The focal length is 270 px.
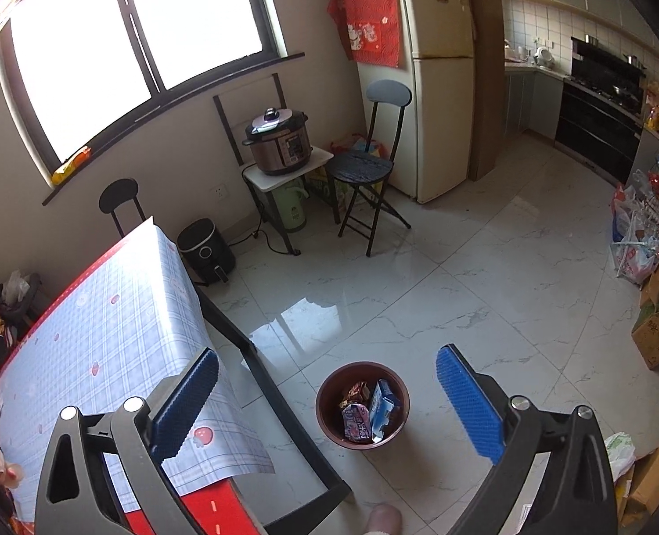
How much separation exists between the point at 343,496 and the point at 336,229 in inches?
49.98

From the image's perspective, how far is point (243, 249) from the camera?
153.3cm

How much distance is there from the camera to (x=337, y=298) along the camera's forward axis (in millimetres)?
1210

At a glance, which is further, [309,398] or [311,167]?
[311,167]

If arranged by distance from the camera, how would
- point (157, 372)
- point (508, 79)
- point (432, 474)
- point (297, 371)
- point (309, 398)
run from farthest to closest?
point (508, 79), point (297, 371), point (309, 398), point (432, 474), point (157, 372)

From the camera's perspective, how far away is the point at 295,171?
3.809 ft

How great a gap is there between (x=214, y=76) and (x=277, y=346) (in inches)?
55.58

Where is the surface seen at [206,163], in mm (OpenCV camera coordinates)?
(-648, -552, 1244)

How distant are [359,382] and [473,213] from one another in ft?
3.880

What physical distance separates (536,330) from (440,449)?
2.148ft

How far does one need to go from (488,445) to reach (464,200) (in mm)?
1686

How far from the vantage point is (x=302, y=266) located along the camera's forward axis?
1.363m

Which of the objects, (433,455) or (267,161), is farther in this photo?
(267,161)

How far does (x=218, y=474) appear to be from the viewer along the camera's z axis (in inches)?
8.29

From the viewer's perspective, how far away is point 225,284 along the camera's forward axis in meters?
1.383

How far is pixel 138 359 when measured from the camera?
327 mm

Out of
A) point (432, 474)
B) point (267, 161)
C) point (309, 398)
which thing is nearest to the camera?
point (432, 474)

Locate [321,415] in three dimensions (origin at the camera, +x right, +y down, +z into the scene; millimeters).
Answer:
(-21, 409, 667)

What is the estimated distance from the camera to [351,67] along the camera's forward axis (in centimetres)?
130.8

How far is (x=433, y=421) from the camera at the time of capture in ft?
2.607

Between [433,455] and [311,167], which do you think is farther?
[311,167]

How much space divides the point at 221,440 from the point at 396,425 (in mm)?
507

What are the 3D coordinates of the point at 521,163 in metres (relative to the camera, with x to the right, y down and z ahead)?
(1.574, -0.858, 1.680)
